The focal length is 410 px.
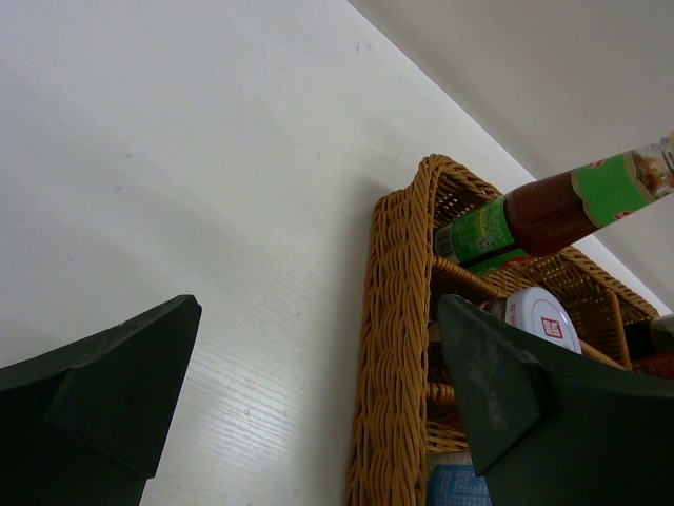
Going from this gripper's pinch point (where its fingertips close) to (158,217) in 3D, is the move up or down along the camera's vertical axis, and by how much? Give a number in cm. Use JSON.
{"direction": "up", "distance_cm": 4.0}

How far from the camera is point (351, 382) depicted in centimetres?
27.0

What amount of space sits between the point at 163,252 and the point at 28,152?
0.274 ft

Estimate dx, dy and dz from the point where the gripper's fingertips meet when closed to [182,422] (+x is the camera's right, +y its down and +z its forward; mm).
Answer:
(-69, 65, 55)

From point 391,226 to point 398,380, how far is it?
0.397 feet

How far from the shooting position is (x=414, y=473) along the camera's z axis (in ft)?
0.655

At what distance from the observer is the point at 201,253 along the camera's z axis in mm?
245

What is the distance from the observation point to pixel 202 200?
0.258 meters

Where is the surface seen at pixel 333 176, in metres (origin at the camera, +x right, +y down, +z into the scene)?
(0.003, -0.067, 0.335)

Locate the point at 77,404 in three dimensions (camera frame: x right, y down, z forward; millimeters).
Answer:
(-50, 29, 81)

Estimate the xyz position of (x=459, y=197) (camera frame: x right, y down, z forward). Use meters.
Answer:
(0.110, -0.051, 0.345)

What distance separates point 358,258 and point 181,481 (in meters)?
0.187

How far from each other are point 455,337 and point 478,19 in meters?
0.467

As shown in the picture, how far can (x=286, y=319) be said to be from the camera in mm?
261

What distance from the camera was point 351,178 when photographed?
34.6cm

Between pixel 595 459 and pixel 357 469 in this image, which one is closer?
pixel 595 459

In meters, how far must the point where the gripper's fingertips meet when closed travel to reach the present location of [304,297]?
0.126

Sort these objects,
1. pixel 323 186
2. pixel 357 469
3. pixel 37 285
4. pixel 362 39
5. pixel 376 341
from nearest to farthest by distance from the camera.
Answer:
pixel 37 285 < pixel 357 469 < pixel 376 341 < pixel 323 186 < pixel 362 39

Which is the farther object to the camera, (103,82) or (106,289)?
(103,82)

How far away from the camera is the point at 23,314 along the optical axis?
184 mm

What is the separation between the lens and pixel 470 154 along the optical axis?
0.484 m

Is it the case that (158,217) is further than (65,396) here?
Yes

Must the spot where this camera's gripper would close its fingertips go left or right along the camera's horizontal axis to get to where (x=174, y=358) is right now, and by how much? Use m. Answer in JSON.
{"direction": "left", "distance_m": 0.045}

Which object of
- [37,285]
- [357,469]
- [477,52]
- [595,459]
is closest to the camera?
[595,459]

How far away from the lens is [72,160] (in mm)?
222

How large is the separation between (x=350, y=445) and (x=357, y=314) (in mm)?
87

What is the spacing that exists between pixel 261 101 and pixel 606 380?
0.306 m
